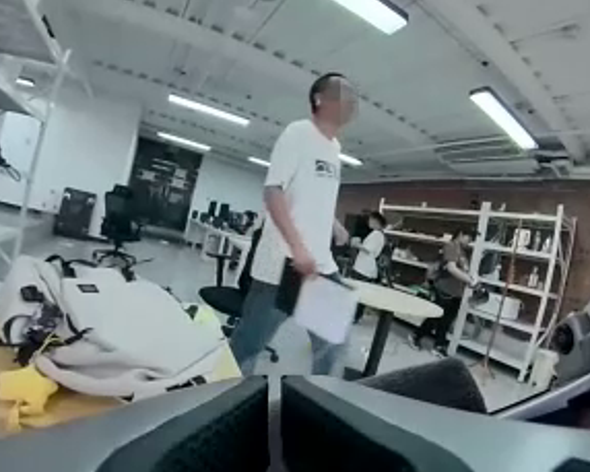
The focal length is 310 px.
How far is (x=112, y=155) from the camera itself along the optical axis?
193.33 inches

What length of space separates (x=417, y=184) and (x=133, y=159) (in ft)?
16.356

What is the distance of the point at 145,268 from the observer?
422.2 cm

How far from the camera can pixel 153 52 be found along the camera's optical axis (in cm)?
342.6

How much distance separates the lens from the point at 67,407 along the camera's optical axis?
348 millimetres

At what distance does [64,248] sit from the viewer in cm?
388.1

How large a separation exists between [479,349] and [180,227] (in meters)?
5.067

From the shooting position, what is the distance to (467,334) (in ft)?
13.522

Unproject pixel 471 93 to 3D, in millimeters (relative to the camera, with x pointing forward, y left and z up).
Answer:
(2440, -1566, 1235)

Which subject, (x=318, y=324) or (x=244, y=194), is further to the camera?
(x=244, y=194)

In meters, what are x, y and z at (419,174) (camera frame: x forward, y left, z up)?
(5.228, -2.172, 1.062)

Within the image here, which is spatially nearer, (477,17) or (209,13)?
(477,17)

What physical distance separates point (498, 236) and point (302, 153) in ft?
12.420

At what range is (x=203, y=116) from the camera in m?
5.093

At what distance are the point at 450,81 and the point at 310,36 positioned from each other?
1510mm

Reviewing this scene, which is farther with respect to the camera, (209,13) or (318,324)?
(209,13)

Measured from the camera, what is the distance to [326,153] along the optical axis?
1.409m

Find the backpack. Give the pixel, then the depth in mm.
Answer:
(108, 324), 489 mm
